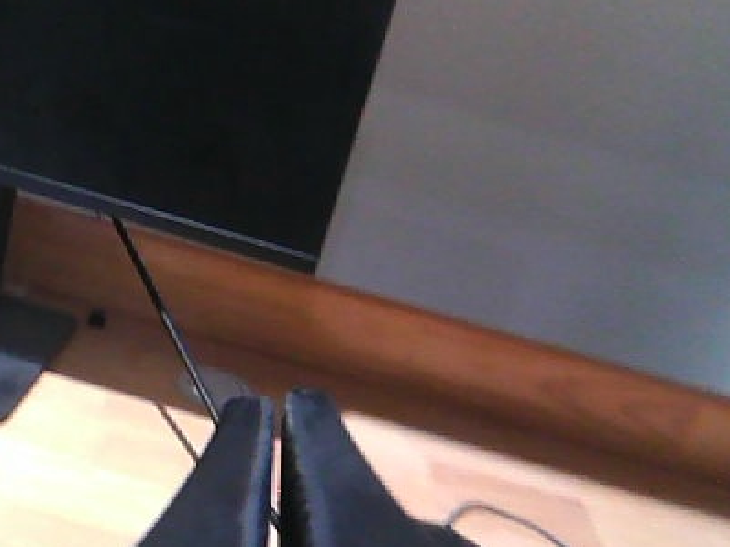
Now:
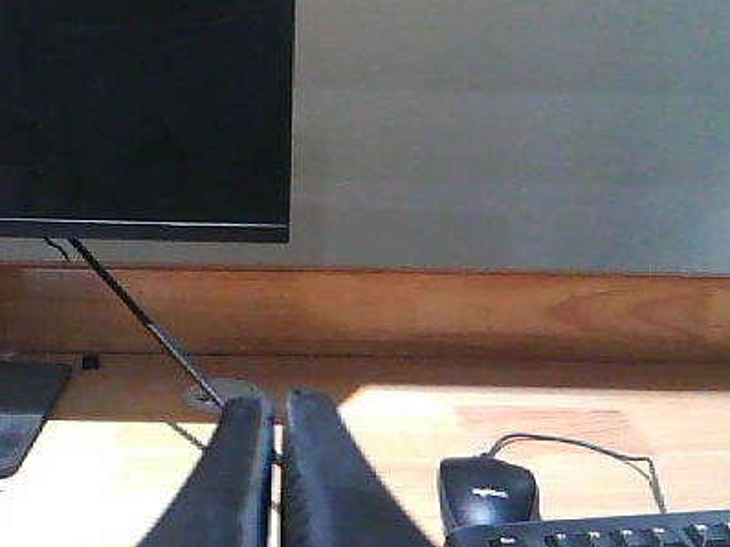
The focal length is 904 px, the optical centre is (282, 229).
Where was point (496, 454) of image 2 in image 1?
[456, 522]
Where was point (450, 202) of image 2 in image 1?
[475, 231]
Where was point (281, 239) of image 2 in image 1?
[309, 270]
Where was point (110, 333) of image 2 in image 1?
[121, 295]
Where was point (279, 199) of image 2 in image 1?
[317, 232]
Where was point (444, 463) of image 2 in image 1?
hidden
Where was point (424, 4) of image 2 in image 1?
[505, 34]
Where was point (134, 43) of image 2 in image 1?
[220, 49]
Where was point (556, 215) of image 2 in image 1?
[574, 271]
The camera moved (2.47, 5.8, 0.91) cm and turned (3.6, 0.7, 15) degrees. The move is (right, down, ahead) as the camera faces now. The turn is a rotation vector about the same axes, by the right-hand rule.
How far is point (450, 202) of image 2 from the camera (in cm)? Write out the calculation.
In image 1: (475, 231)
Lens distortion: small
Without the rotation = (475, 231) rotated by (-3.6, -0.7, -15) degrees = (465, 239)
Disparity in y = 239 - 202 = 37 px
Pixels from centre = 239 - 229 = 10 px
Depth = (focal length × move down - pixels from centre × move ahead) / disparity = (904 × 5.8 - 10 × 0.91) / 37 = (5243.2 - 9.1) / 37 = 5234.1 / 37 = 141.5 cm
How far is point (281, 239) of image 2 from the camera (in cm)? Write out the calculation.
In image 1: (309, 270)
Lens distortion: small
Without the rotation = (309, 270) rotated by (-3.6, -0.7, -15) degrees = (315, 319)
Disparity in y = 319 - 239 = 80 px
Pixels from centre = 319 - 229 = 90 px
Depth = (focal length × move down - pixels from centre × move ahead) / disparity = (904 × 5.8 - 90 × 0.91) / 80 = (5243.2 - 81.9) / 80 = 5161.3 / 80 = 64.5 cm
